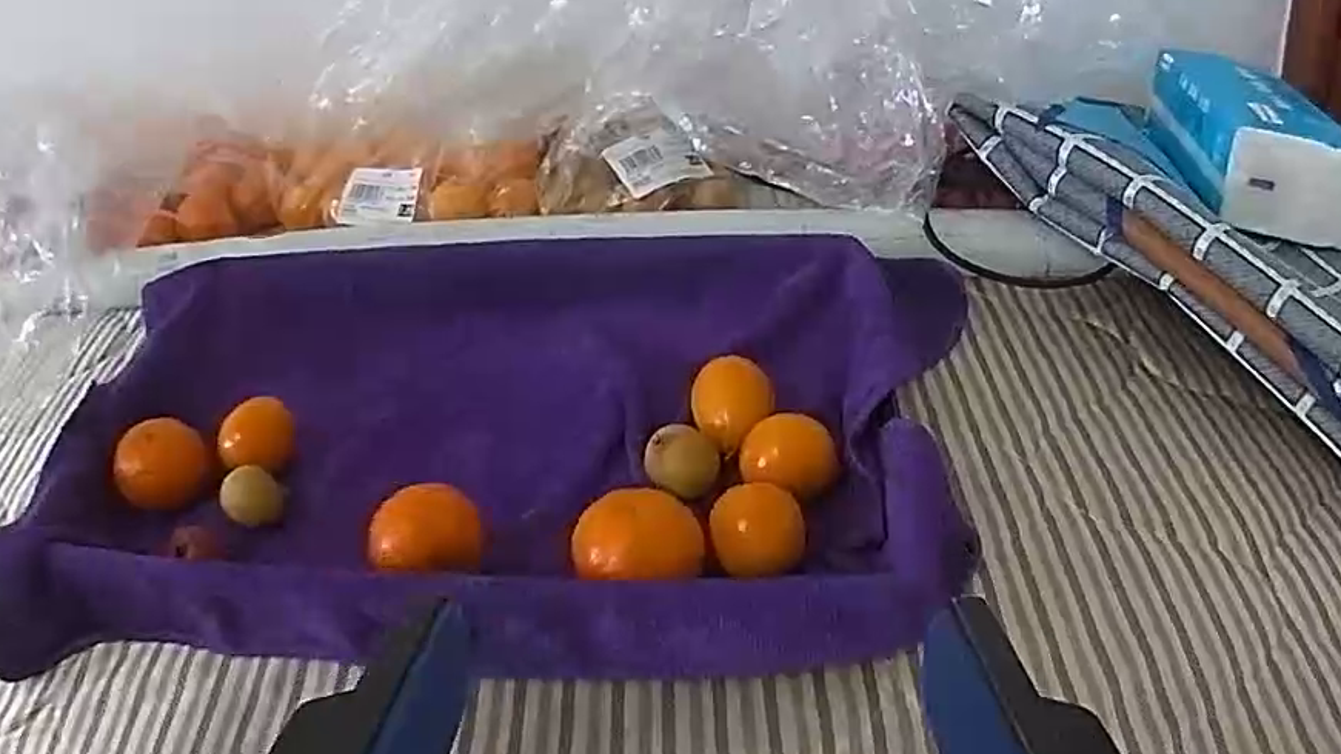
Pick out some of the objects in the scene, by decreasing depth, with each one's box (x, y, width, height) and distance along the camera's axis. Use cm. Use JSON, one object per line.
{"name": "orange fruit", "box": [176, 183, 64, 59], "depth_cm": 51.7}
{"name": "orange fruit", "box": [426, 178, 62, 44], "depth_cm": 49.9}
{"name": "orange fruit", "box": [690, 354, 86, 100], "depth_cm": 35.6}
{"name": "orange fruit", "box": [216, 395, 80, 79], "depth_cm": 35.5}
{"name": "orange fruit", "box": [111, 417, 103, 94], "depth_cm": 34.0}
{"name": "brown round fruit", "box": [217, 463, 69, 65], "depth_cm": 33.4}
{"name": "brown round fruit", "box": [642, 423, 79, 77], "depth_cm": 33.4}
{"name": "orange fruit", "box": [737, 412, 104, 88], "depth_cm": 32.9}
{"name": "orange fruit", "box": [366, 483, 117, 89], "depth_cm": 30.4}
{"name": "orange fruit", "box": [708, 482, 99, 95], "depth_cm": 29.9}
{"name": "orange fruit", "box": [570, 488, 135, 92], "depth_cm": 29.2}

